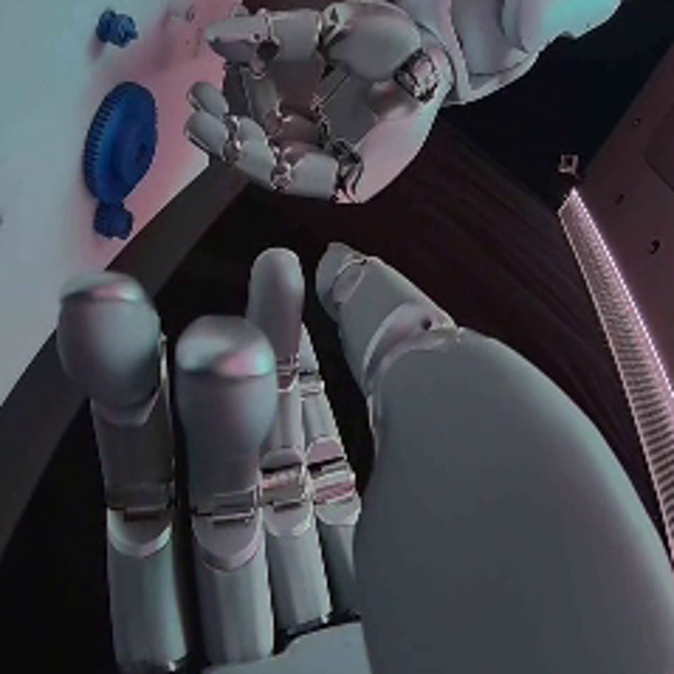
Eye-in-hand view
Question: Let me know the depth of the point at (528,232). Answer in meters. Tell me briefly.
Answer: Approximately 1.99 metres.

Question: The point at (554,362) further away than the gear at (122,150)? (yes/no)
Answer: Yes

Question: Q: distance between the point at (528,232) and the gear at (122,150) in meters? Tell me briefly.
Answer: The distance is about 2.21 metres.

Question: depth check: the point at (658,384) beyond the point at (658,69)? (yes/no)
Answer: No

